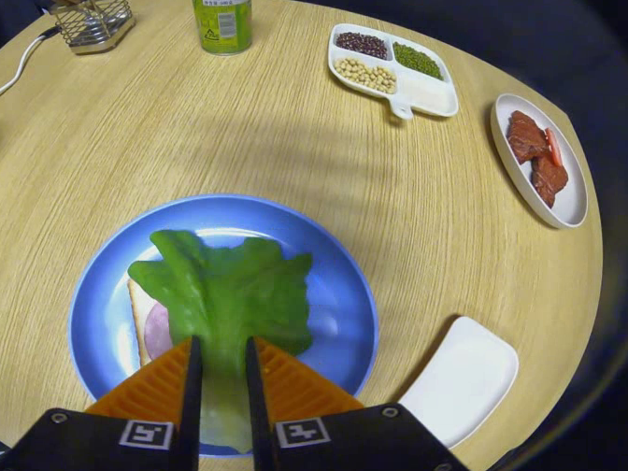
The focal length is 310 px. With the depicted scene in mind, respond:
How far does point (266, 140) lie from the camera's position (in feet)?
0.846

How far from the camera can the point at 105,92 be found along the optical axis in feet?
0.807

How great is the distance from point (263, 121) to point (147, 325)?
220mm

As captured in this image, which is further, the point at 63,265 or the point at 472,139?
the point at 472,139

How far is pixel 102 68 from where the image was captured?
0.257 metres

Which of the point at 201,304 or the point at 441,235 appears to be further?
the point at 441,235

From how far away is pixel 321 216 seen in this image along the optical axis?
0.244 meters

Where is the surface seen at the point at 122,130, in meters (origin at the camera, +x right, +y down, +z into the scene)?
(-0.177, -0.117, 0.235)

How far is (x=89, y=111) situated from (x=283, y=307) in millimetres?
299

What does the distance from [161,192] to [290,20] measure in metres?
0.344

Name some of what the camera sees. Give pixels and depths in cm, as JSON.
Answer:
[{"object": "leafy greens", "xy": [225, 292], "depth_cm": 16.6}, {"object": "blue plate", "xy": [102, 320], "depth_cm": 16.8}]

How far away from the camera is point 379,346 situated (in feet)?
0.732

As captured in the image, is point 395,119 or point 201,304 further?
point 395,119

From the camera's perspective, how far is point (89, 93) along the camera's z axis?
242 millimetres

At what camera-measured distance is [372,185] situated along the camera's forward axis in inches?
10.24

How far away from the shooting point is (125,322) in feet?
0.567

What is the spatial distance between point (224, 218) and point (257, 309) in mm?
78

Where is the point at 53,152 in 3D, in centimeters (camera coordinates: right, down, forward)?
(-25.2, -9.6, 21.2)
